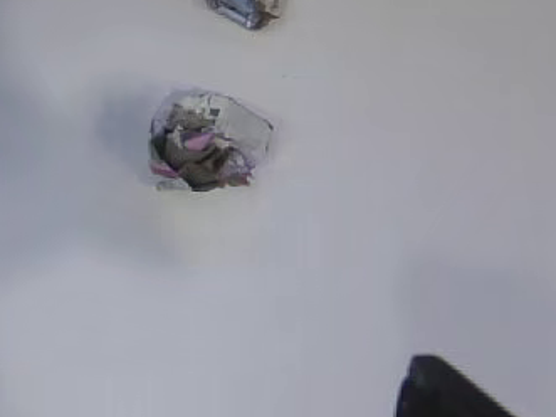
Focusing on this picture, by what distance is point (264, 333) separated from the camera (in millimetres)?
325

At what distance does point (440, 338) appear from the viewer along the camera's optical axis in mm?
346

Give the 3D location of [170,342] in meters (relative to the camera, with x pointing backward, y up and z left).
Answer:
(-0.314, -0.051, 0.041)

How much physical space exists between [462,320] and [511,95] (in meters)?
0.101

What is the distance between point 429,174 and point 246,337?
4.13 inches

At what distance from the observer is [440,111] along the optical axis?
1.188ft

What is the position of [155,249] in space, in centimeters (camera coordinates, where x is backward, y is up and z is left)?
(-31.7, -1.6, 4.8)

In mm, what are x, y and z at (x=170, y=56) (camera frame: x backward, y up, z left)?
(-331, 62, 43)

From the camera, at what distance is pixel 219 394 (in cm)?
31.6

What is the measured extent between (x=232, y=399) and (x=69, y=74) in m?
0.142

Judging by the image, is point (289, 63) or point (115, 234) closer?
point (115, 234)

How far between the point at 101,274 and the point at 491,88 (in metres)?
0.187

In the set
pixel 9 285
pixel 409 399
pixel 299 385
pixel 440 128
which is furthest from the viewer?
pixel 440 128

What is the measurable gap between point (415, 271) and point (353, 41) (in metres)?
0.100

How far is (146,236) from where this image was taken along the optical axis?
0.317 meters

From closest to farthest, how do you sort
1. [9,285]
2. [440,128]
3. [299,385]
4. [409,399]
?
[409,399], [9,285], [299,385], [440,128]

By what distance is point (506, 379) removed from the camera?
35.1 cm

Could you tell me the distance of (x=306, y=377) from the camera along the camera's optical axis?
32.7 centimetres

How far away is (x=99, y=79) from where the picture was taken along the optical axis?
321 millimetres

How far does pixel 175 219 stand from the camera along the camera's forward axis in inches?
12.66

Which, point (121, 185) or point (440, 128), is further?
point (440, 128)

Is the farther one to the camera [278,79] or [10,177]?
[278,79]

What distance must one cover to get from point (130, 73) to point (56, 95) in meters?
0.031
